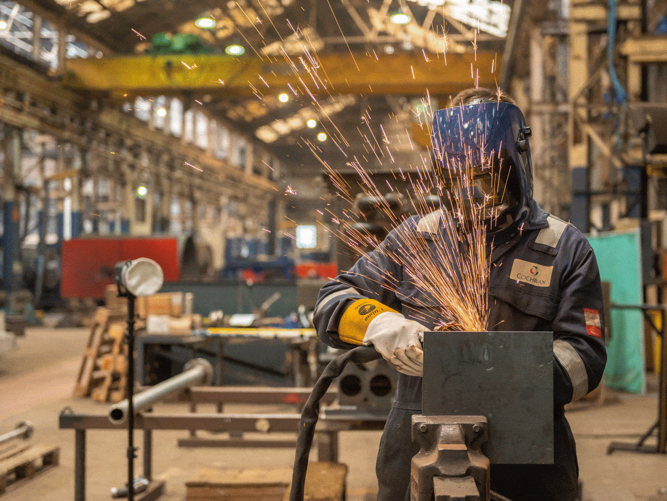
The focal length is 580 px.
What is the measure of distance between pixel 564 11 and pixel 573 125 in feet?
8.64

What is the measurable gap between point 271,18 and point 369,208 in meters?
9.71

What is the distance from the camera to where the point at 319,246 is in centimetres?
2928

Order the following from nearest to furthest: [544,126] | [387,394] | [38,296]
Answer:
[387,394]
[544,126]
[38,296]

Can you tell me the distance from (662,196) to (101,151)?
9980mm

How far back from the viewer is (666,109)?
4648mm

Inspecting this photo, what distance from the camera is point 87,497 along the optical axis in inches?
138

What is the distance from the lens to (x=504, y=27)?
37.5 ft

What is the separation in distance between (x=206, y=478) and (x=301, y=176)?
26480 mm

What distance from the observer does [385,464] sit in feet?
5.42

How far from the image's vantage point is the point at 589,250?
1475 millimetres

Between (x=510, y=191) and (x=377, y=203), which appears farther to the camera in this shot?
(x=377, y=203)

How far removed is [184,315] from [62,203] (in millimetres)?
7015

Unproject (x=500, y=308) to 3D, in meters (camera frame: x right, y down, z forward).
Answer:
(0.45, 0.16, 1.57)

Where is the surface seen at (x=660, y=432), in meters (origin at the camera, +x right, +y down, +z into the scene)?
(2.36, 1.31, 4.17)

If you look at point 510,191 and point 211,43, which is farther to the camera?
point 211,43

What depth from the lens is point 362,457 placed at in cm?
421

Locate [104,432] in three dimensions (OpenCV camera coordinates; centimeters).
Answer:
(-195, 154, 489)

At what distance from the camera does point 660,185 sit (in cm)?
716

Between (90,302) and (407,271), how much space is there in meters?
11.6

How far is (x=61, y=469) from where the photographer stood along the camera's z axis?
4030mm

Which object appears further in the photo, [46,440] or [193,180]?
[193,180]

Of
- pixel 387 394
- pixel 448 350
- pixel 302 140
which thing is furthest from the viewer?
pixel 302 140
